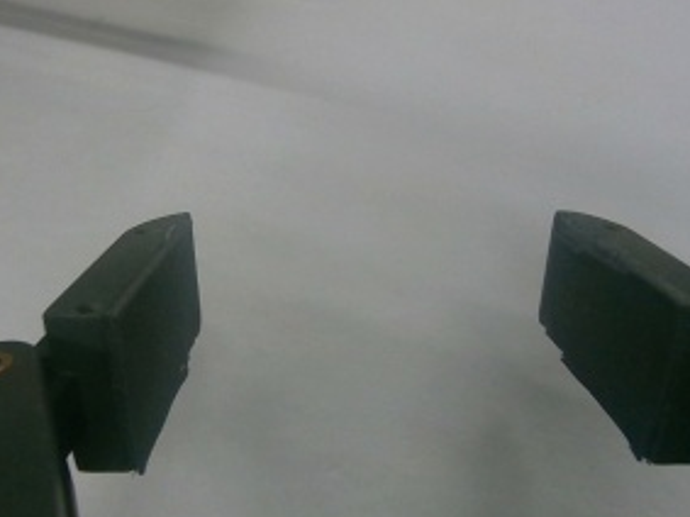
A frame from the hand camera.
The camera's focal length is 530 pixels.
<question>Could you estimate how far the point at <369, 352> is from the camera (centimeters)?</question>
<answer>12.6</answer>
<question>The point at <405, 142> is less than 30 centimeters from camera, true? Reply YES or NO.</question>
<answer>YES</answer>
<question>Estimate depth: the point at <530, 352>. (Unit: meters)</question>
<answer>0.125</answer>
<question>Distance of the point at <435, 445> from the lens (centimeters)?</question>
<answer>11.6</answer>
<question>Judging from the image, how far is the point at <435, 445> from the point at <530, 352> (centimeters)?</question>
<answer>3.1</answer>
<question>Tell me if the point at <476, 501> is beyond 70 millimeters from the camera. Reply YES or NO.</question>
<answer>YES</answer>
